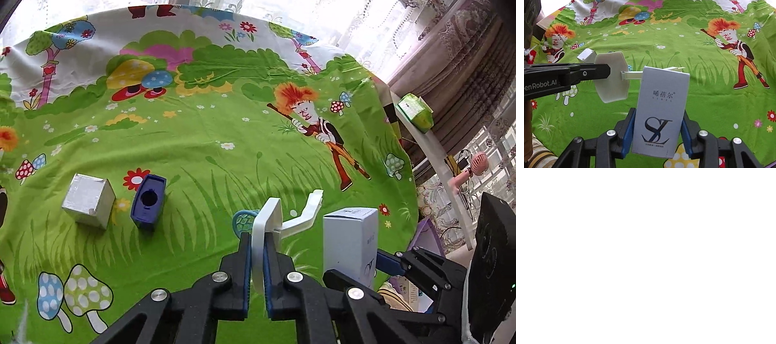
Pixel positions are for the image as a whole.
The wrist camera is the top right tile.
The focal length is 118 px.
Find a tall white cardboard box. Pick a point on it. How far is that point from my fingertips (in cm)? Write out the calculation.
Where the fingertips would meet: pixel (659, 112), depth ≈ 12.9 cm
Tall white cardboard box: pixel (660, 113), depth ≈ 9.7 cm
Ahead = object depth − fingertip depth = 9.7 − 12.9 = -3.2 cm
Right of the fingertips ≈ 0.1 cm
Down from the fingertips ≈ -0.8 cm
Straight-line distance = √(ahead² + right² + down²) = √((-3.2)² + 0.1² + (-0.8)²) = 3.3 cm
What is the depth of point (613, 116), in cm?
19.1
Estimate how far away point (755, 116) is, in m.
0.158
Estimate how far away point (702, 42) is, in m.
0.286
